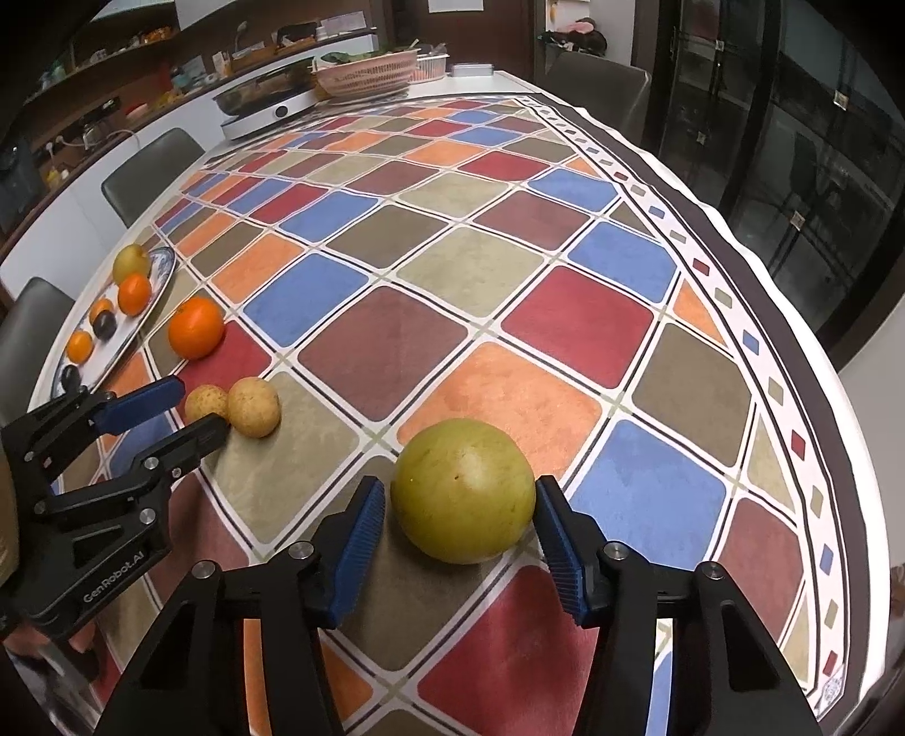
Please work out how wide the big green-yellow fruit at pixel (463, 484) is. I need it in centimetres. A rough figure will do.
4cm, roughly.

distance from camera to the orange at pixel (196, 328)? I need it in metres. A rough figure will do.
About 0.16m from the camera.

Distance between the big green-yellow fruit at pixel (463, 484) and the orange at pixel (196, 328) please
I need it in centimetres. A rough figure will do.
Roughly 18cm.

